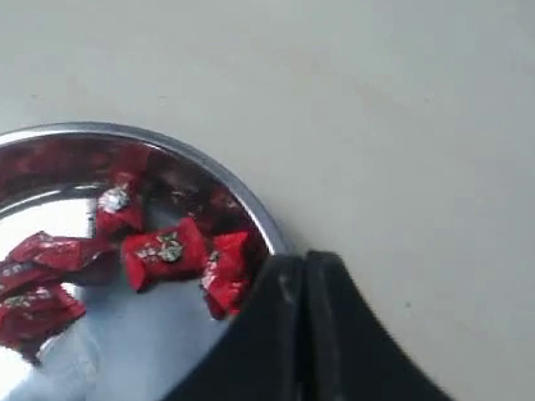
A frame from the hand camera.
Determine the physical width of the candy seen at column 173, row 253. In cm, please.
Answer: 2.4 centimetres
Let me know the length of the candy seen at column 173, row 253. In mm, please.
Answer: 40 millimetres
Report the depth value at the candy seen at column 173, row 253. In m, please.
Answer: 0.311 metres
